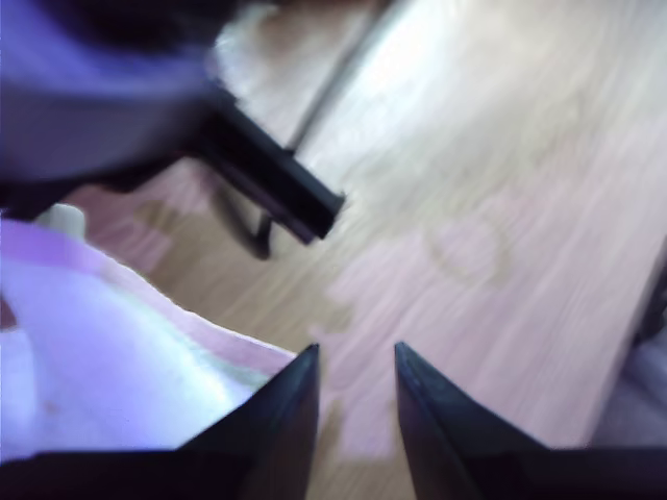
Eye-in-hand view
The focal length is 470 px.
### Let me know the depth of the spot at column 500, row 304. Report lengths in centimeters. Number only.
24.3

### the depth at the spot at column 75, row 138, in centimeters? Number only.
11.8

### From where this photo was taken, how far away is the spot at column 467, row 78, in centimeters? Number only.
40.4

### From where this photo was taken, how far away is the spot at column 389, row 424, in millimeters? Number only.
206

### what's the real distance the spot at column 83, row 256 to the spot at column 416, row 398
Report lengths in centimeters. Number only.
13.4

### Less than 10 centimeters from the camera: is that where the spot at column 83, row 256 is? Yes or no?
no

